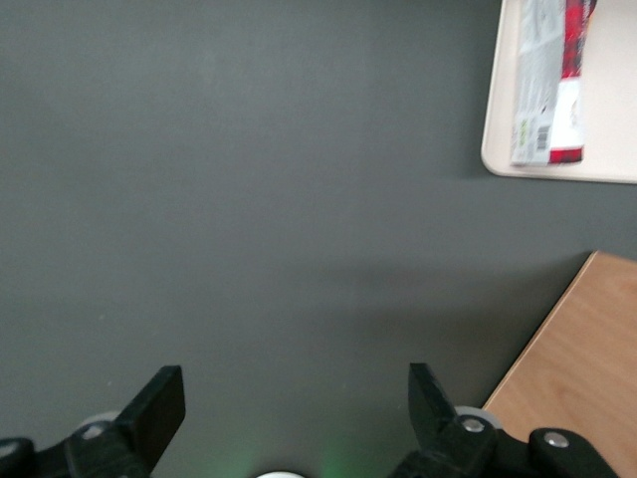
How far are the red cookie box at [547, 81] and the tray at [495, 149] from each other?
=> Approximately 4.1 in.
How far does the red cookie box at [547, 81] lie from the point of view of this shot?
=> Approximately 17.9 in.
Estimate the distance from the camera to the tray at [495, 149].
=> Approximately 21.0 in.
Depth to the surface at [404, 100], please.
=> Approximately 20.4 in.
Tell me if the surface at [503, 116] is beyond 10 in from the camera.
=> Yes.
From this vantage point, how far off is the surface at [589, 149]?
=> Approximately 21.0 in.
